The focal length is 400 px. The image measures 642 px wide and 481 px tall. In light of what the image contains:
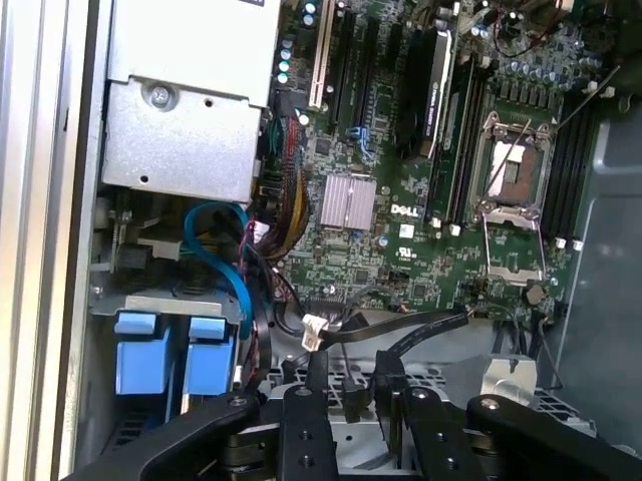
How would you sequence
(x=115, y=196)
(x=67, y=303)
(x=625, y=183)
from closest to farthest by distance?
1. (x=67, y=303)
2. (x=115, y=196)
3. (x=625, y=183)

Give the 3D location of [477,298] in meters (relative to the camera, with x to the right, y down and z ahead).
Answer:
(0.150, 0.051, 0.379)

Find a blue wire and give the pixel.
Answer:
(223, 267)

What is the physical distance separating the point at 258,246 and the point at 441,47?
18.5cm

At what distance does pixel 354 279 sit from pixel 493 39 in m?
0.243

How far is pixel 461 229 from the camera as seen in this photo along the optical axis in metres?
0.352

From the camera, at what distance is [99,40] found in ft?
0.512

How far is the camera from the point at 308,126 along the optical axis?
12.79 inches

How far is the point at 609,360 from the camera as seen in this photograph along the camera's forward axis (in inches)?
14.07

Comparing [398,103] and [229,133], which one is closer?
[229,133]

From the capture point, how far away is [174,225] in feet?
0.838

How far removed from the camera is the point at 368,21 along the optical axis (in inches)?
12.70

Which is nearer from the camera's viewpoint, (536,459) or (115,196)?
(536,459)

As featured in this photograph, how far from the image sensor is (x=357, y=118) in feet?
1.073

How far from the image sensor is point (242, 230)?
0.250 meters

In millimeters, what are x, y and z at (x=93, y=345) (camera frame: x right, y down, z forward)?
(-110, 48, 189)

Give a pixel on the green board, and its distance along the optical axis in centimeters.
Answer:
(402, 211), 35.4 centimeters

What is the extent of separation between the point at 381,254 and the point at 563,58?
25.3 cm

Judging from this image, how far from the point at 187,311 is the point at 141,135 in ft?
0.270
